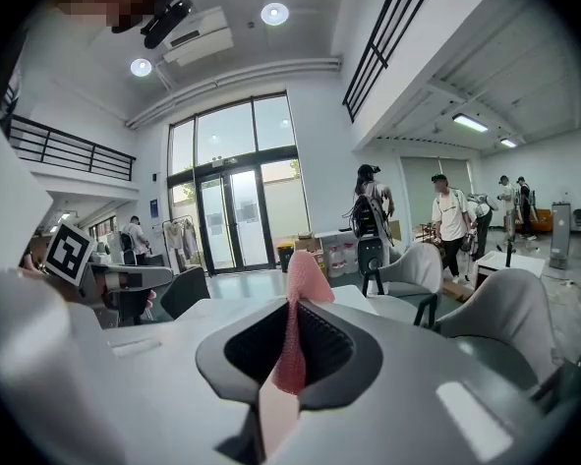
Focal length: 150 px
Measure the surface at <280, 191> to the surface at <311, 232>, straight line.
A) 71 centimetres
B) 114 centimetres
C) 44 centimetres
B) 114 centimetres
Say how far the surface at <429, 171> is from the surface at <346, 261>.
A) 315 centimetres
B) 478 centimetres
A) 315 centimetres
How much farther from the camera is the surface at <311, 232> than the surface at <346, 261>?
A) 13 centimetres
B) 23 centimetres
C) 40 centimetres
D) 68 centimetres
C) 40 centimetres
